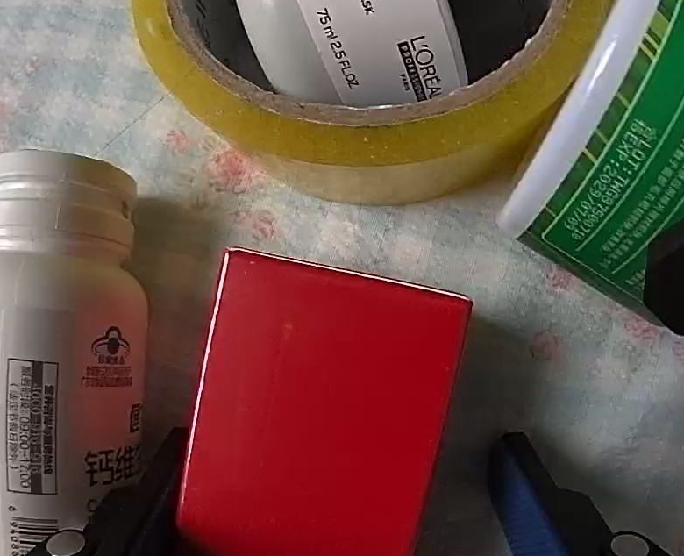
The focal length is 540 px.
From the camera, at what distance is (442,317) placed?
8.9cm

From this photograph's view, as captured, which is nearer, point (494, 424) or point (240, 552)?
point (240, 552)

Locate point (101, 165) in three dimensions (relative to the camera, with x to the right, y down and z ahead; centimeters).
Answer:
(-5.0, -2.4, 10.4)

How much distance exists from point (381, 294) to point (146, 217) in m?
0.073

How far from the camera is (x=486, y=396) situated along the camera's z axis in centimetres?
11.8

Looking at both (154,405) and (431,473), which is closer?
(431,473)

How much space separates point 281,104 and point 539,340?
77 mm

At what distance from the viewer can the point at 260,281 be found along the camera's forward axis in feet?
0.299

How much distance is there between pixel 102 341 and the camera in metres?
0.100

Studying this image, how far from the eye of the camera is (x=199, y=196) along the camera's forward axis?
13.1 cm

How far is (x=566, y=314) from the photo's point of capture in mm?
119

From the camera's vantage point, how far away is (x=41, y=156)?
0.096 m

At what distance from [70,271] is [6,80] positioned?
0.318ft

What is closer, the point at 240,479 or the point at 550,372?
the point at 240,479

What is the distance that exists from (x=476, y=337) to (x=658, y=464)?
0.058 meters

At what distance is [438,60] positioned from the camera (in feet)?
0.280

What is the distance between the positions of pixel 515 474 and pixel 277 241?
0.075m

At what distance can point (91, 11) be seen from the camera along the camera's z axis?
14.2cm

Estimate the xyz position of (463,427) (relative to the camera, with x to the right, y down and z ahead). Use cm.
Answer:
(2.8, 3.4, 11.8)

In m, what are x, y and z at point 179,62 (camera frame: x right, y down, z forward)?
(-0.030, -0.040, 0.092)

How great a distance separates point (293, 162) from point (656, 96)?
6.1 cm
